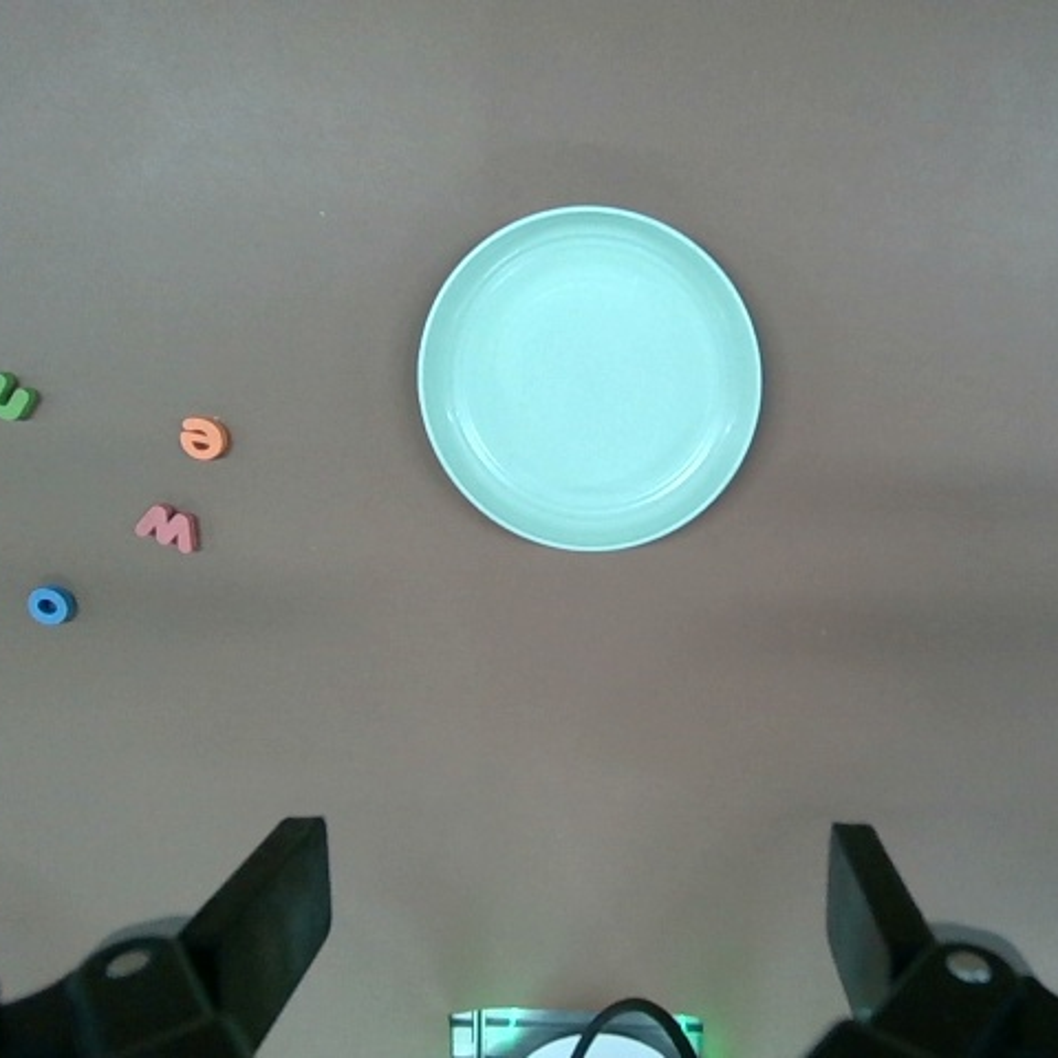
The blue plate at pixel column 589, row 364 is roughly 19.6 cm across.
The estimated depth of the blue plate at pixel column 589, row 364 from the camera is 51.0 cm.
